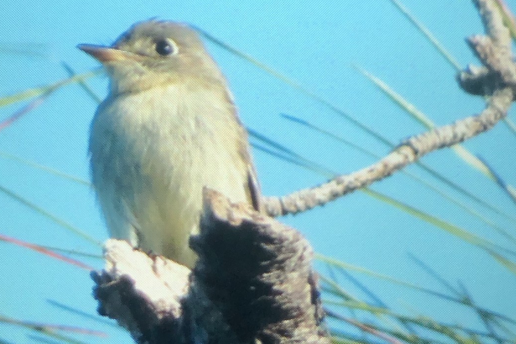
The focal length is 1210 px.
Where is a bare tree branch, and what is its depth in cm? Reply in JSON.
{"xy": [219, 284], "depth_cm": 33.7}
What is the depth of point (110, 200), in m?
0.49
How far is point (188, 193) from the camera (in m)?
0.48
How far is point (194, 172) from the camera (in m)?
0.48
